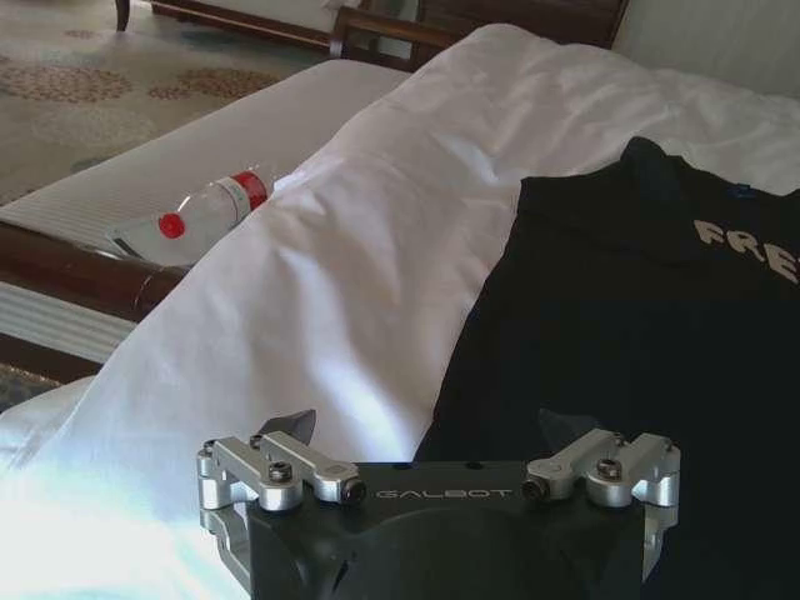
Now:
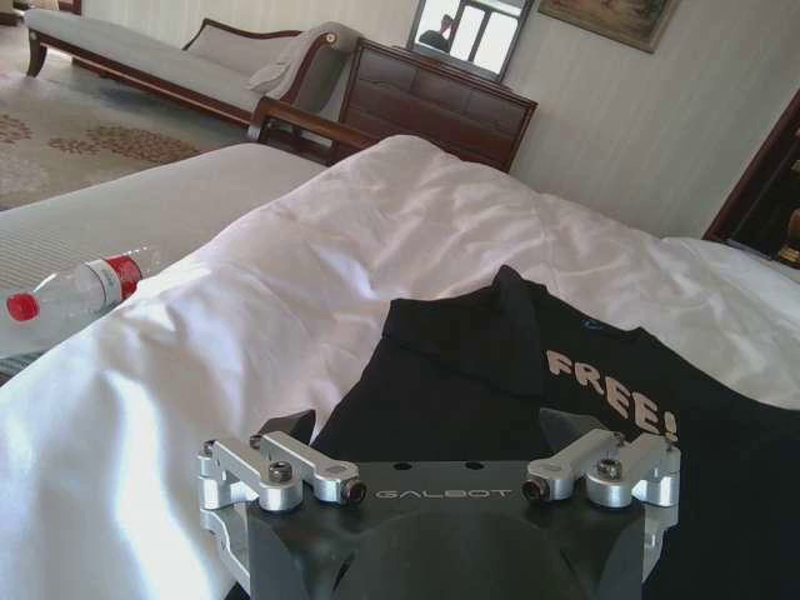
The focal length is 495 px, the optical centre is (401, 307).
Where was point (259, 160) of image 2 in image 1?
[346, 73]
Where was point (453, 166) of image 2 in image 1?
[553, 50]
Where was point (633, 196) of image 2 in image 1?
[763, 64]
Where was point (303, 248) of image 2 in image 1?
[423, 135]
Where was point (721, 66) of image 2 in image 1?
out of view
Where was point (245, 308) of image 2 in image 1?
[384, 191]
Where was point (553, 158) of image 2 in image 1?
[660, 32]
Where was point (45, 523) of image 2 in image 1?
[261, 372]
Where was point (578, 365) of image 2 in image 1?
[731, 233]
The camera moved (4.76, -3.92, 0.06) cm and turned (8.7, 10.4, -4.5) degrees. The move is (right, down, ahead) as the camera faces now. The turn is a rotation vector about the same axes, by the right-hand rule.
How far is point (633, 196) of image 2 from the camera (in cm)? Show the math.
Same point in image 1: (763, 64)
Lens distortion: small
Without the rotation = (763, 64) rotated by (-8.7, -10.4, 4.5) degrees = (638, 192)
Parallax in x = 638 - 633 = 5 px, too small to triangulate
Estimated depth ≈ 355.9 cm
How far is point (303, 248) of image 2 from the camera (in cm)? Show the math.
Same point in image 1: (423, 135)
Lens distortion: small
Without the rotation = (423, 135) rotated by (-8.7, -10.4, 4.5) degrees = (344, 214)
Parallax in x = 344 - 303 = 41 px
Pixels from centre = 344 - 401 = -57 px
Depth = (focal length · move right - pixels from centre · move ahead) / parallax = (495 · 4.76 - (-57) · 0.06) / 41 = (2356.2 - (-3.42)) / 41 = 2359.62 / 41 = 57.6 cm
